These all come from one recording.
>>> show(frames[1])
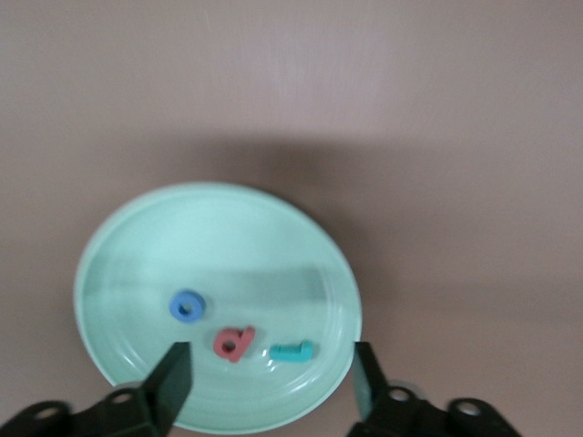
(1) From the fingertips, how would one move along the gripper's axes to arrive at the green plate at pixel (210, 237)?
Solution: left 0.048 m, up 0.044 m and forward 0.088 m
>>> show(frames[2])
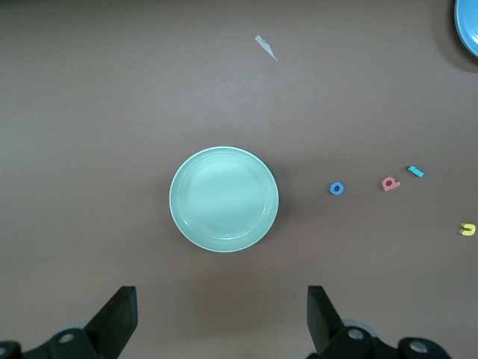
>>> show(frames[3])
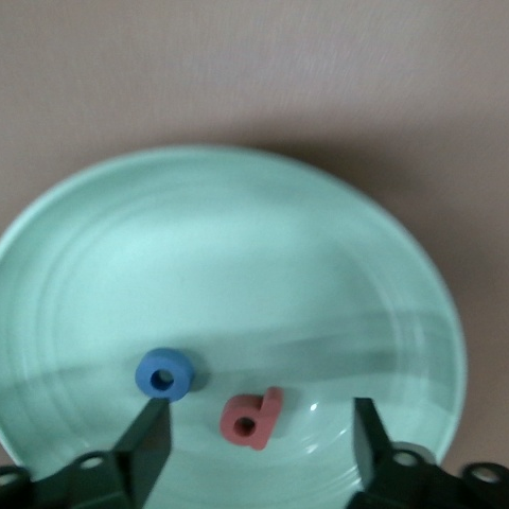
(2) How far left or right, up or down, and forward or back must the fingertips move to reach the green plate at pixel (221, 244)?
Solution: left 0.016 m, up 0.068 m and forward 0.007 m
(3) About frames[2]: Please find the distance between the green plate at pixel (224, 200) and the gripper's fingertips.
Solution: approximately 0.382 m
